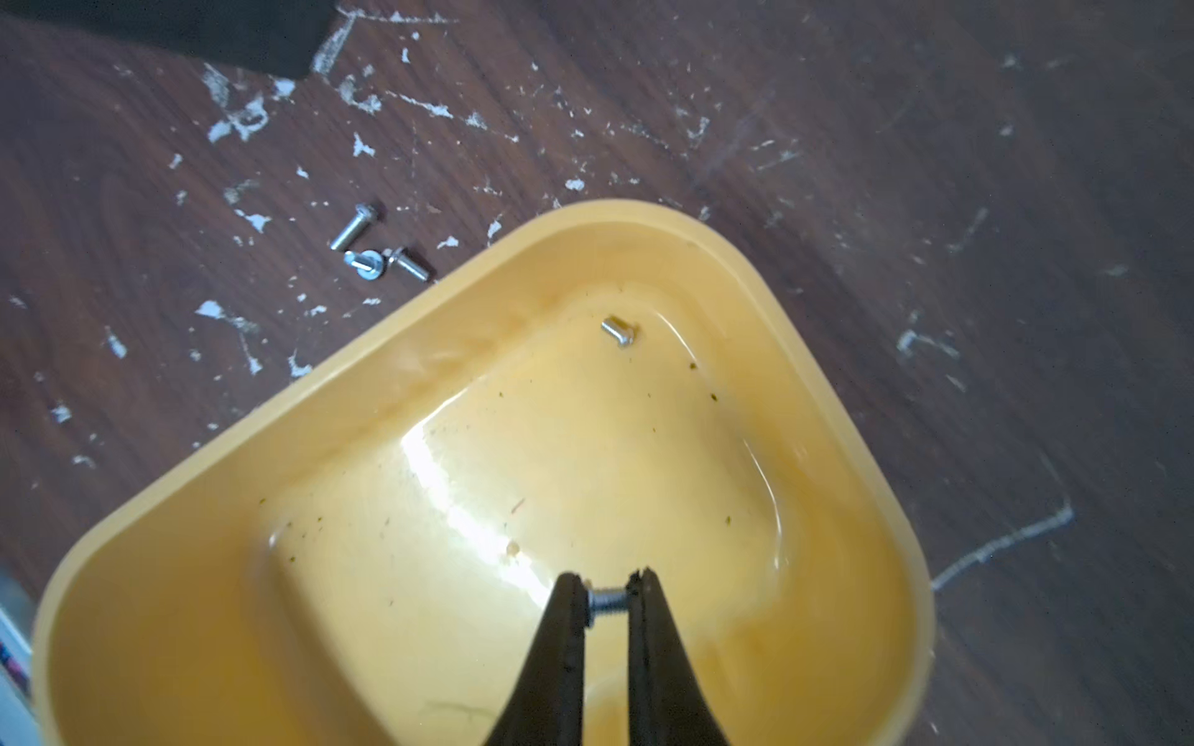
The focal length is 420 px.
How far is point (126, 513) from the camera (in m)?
0.119
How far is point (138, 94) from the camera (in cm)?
18.9
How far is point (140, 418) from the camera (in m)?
0.191
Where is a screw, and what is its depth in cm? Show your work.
Pixel: (367, 213)
Edge pixels: (330, 248), (372, 206)
Size in pixels = √((372 - 330)² + (248 - 206)²) = 59 px
Physical size ≈ 2.5 cm
Distance from the camera = focal length × physical size / size in pixels = 420 × 2.5 / 59 = 17.8 cm
